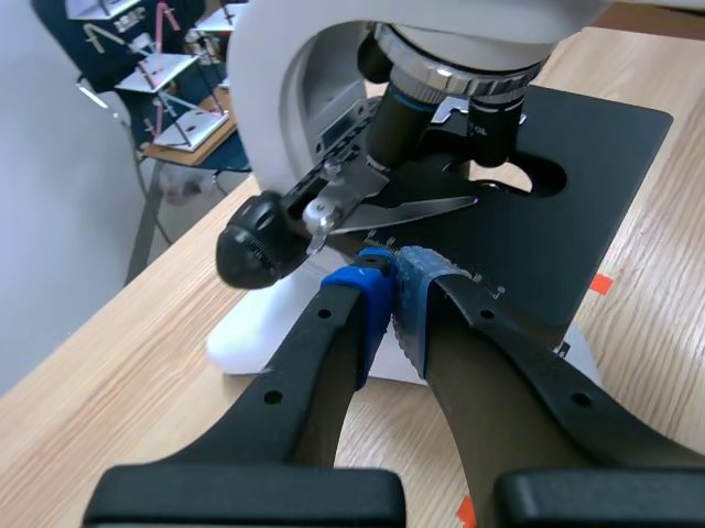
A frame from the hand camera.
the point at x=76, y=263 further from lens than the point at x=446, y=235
yep
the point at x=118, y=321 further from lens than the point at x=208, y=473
yep
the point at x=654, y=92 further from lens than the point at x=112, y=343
yep
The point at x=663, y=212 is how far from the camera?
394 millimetres
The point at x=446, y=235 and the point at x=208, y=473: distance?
148 millimetres
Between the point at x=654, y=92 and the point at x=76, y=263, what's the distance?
1357 millimetres
